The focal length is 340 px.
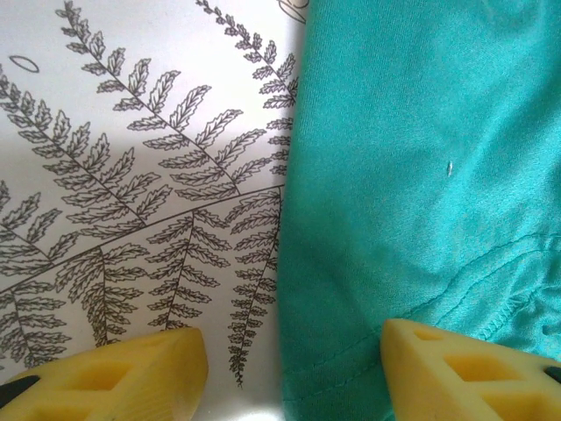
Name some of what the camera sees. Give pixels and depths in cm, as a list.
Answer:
- shirt (422,175): 10.7 cm

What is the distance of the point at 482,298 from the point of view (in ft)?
0.40

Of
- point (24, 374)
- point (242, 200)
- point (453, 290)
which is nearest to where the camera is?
point (24, 374)

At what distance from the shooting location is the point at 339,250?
0.332ft

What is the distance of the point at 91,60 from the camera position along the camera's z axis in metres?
0.07

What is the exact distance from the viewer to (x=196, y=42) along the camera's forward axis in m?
0.08

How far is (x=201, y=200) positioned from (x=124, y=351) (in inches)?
1.51

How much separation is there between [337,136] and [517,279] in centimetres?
9.1

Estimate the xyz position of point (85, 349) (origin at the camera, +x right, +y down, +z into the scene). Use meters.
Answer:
(-0.047, 0.033, 0.081)

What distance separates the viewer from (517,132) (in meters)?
0.12

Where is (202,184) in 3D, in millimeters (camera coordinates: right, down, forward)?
(-21, -7, 87)

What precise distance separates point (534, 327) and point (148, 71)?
0.16m

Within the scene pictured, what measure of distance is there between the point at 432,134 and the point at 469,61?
2.8 cm

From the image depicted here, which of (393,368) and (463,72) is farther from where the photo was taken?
(463,72)

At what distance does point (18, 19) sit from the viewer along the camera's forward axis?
7.0cm

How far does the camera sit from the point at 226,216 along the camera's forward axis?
91 millimetres

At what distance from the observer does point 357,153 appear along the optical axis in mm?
101

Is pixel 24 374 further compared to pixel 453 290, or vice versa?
pixel 453 290
